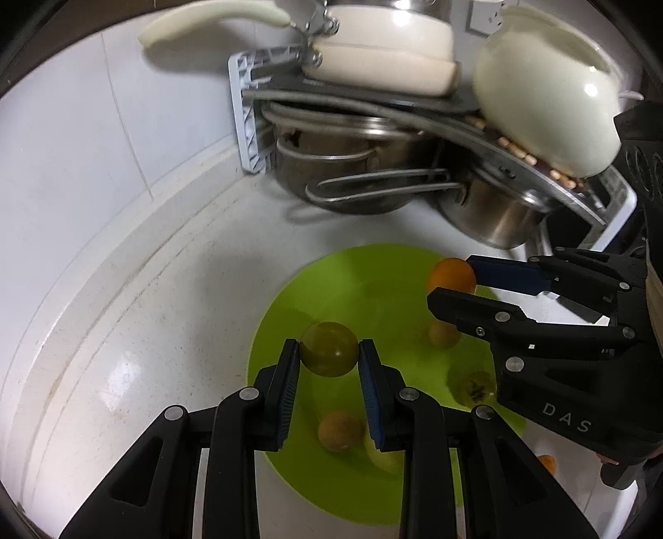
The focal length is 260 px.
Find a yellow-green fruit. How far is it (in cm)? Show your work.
Pixel: (327, 347)
Endpoints: (329, 321), (329, 377)
Span in pixels = 377 - 321 = 56 px
True span ≈ 2.6 cm
Distance = focal length · true span / span in pixels = 260 · 2.6 / 56 = 12.1 cm
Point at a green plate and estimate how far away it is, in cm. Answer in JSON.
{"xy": [371, 289], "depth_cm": 21.0}
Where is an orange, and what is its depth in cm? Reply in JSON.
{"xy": [452, 274], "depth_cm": 13.5}
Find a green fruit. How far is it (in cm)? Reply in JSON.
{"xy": [392, 463], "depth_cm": 10.6}
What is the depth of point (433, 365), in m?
0.176
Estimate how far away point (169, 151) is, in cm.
20.6
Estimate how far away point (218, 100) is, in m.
0.220
